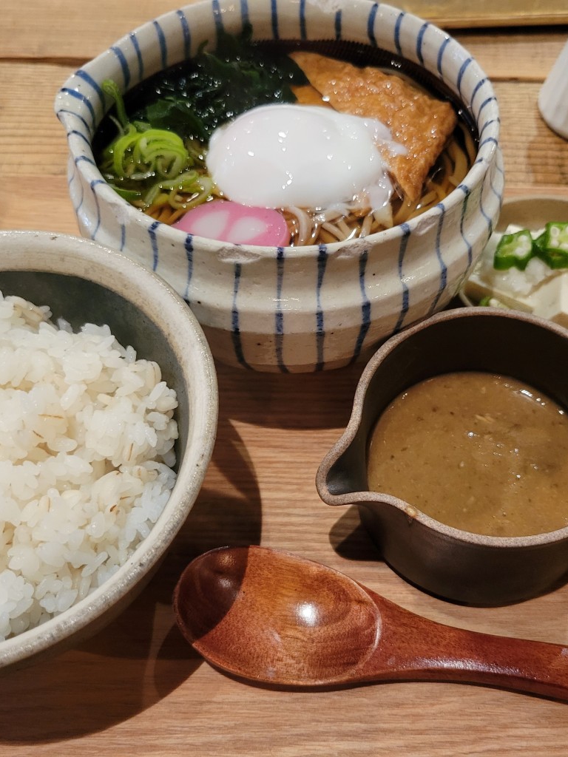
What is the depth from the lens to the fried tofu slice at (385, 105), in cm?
34.4
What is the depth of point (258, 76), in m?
0.33
